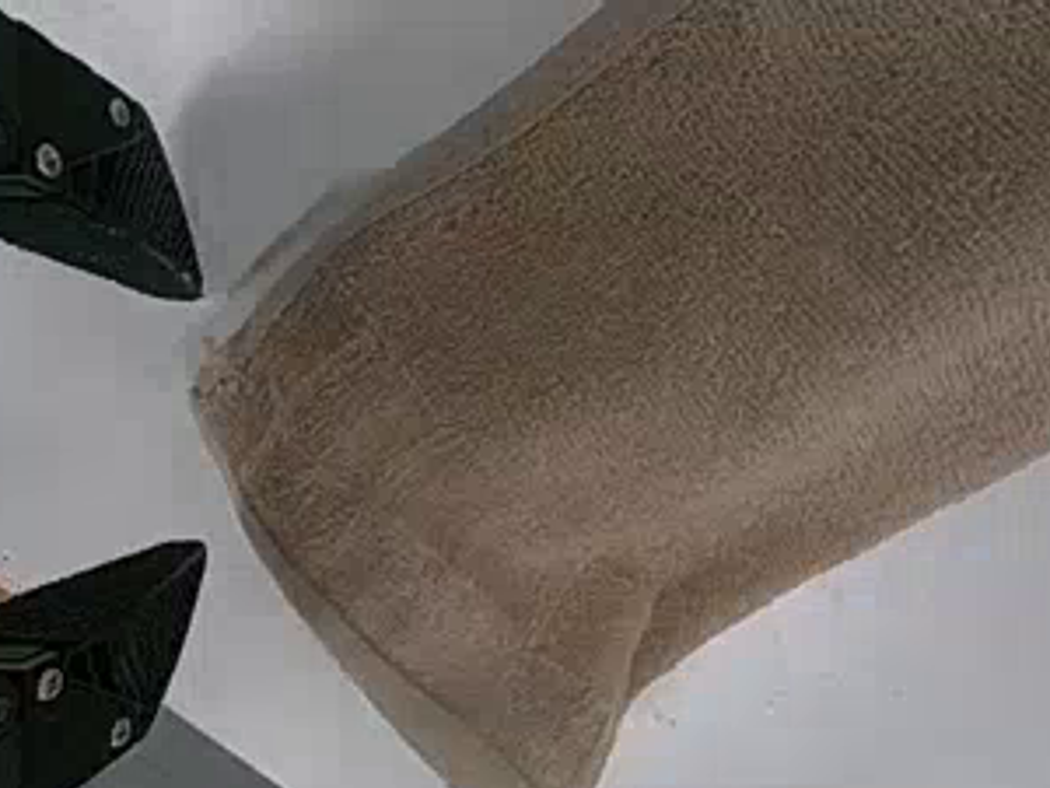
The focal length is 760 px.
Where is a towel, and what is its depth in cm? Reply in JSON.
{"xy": [778, 271], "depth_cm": 16.6}
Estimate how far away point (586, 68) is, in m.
0.168
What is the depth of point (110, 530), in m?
0.238
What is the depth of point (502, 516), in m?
0.190
